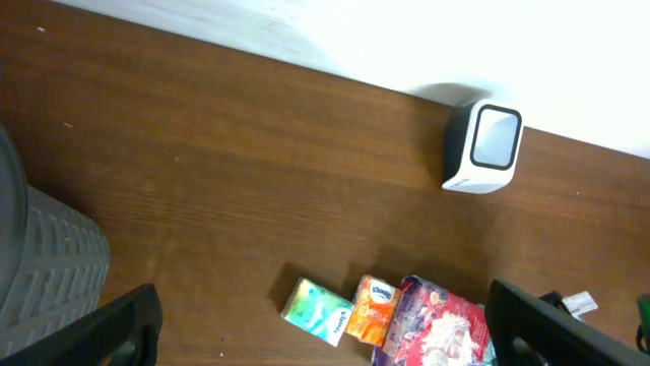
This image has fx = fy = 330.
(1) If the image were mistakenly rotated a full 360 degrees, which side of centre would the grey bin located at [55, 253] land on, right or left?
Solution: Left.
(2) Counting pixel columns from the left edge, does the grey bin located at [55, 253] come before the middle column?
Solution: Yes.
